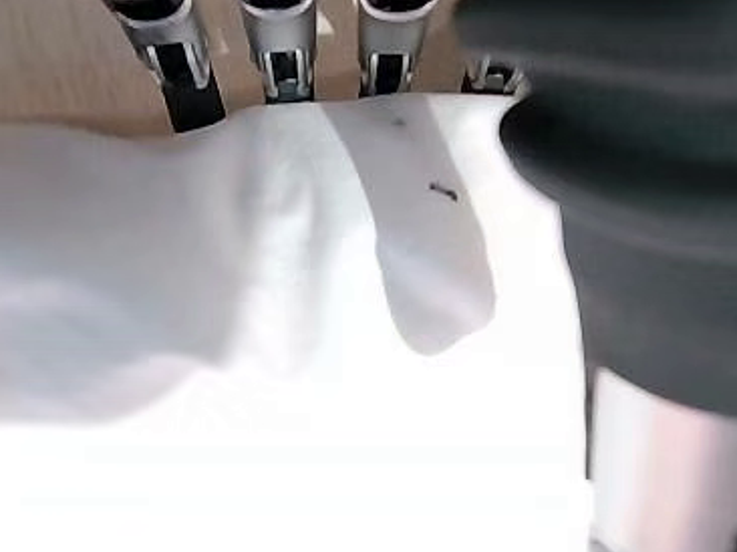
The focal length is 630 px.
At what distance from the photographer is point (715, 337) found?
64mm

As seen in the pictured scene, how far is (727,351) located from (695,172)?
0.02 m

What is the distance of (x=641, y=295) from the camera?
6.6cm

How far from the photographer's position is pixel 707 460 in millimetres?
72

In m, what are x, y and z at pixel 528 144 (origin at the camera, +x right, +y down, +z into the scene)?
(0.016, -0.013, 0.066)

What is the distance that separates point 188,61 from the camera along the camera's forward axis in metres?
0.13

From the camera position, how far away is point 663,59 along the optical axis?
5.2cm

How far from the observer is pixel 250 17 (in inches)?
5.24

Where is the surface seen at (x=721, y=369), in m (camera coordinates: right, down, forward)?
(0.034, 0.009, 0.066)

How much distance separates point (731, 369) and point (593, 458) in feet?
0.08

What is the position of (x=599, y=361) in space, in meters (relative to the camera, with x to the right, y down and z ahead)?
(0.026, 0.010, 0.075)

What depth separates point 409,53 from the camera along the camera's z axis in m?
0.14

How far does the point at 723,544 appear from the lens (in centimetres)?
7.8

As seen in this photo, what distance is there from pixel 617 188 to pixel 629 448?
3.4 centimetres

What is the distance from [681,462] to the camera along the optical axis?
74 millimetres

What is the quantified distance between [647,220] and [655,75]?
1.3 centimetres
